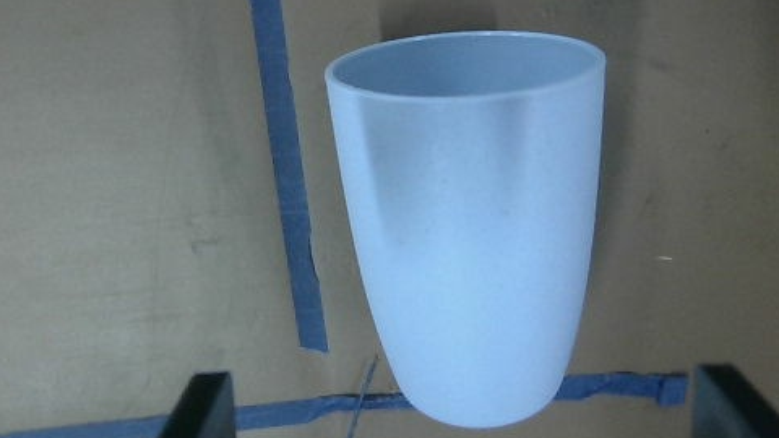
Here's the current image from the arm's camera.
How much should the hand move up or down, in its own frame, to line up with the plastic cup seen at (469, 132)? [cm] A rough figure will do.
5 up
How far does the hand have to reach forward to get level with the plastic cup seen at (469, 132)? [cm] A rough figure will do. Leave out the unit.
3
